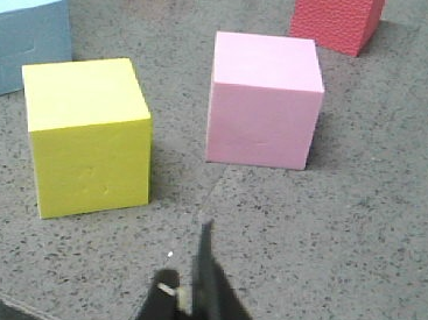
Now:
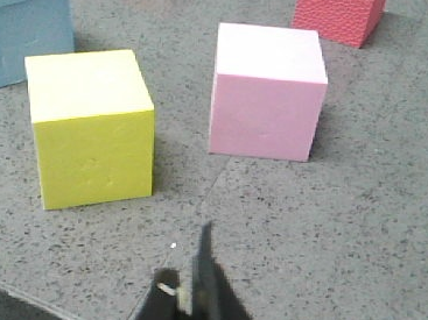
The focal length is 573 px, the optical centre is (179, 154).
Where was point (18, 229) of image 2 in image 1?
[14, 238]
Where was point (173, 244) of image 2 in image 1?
[169, 253]
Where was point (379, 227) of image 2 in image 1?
[376, 236]
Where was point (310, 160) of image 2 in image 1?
[307, 168]
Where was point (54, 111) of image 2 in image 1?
[51, 119]
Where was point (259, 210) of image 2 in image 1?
[256, 218]
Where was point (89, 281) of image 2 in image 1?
[85, 290]
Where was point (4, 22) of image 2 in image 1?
[1, 31]
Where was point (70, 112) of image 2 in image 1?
[67, 121]
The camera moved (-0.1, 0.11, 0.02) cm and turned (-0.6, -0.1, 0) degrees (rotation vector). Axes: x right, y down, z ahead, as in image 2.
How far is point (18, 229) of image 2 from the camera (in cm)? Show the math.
Match in image 1: (14, 238)
Lens distortion: small
Without the rotation = (14, 238) rotated by (0.6, 0.1, 0) degrees = (15, 232)
Parallax in x = 15 - 18 = -3 px, too small to triangulate
Depth by eye ≈ 30.3 cm
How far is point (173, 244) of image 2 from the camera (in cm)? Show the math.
Match in image 1: (169, 253)
Lens distortion: small
Without the rotation = (169, 253) rotated by (0.6, 0.1, 0) degrees = (170, 247)
Parallax in x = 170 - 173 = -3 px, too small to triangulate
Depth by eye ≈ 30.1 cm
